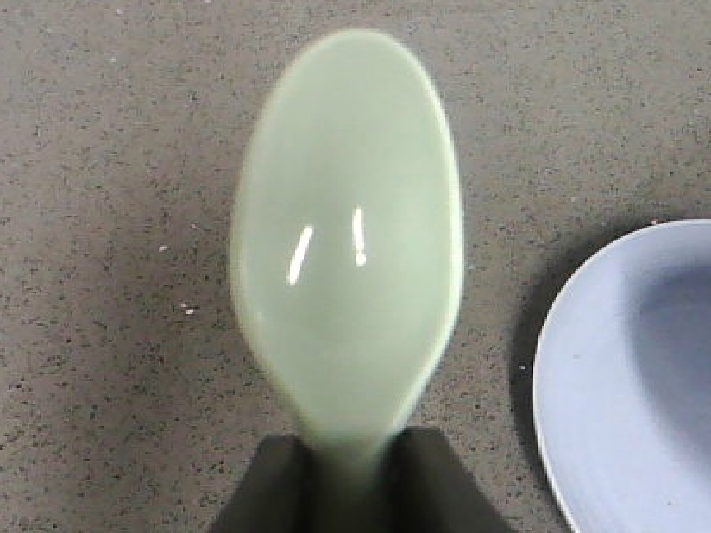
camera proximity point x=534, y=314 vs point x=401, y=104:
Point x=401, y=104.
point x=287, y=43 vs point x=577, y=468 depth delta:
10.9 centimeters.
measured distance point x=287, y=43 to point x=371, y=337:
40.9 centimeters.
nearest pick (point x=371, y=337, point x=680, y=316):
Point x=371, y=337.
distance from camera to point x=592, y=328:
42.6 centimeters.
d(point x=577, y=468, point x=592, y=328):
7.2 centimeters.
